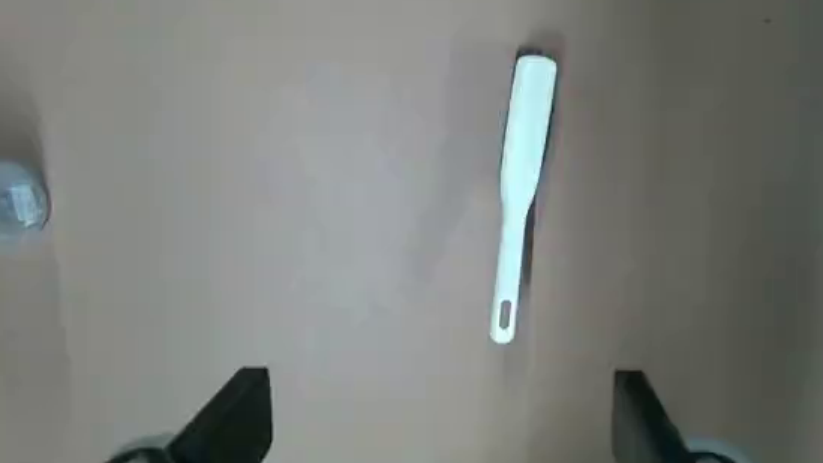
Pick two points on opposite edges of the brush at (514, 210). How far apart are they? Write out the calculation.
True size ≈ 27.3 cm
Edges: (495, 340), (538, 54)
Apparent size = √((538 - 495)² + (340 - 54)²) = 289 px
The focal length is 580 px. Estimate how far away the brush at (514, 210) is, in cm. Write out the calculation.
Distance = focal length · true size / apparent size = 580 · 27.3 / 289 = 54.8 cm
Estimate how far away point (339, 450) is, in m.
0.677
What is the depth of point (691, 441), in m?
0.675
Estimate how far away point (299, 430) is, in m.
0.672
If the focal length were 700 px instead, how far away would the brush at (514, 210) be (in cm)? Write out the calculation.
Distance = focal length · true size / apparent size = 700 · 27.3 / 289 = 66.1 cm
